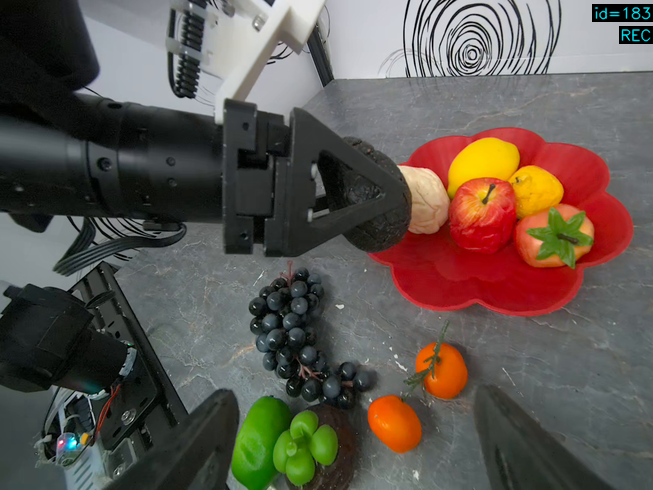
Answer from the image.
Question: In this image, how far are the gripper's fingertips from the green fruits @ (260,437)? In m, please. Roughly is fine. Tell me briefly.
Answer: 0.18 meters from the fingertips.

